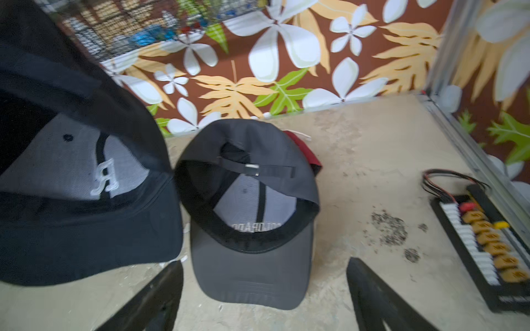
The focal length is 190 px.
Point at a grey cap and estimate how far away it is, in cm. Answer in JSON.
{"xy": [252, 266], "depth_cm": 27.0}
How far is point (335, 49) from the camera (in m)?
0.466
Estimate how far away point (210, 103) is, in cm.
61.0
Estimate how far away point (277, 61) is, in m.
0.498
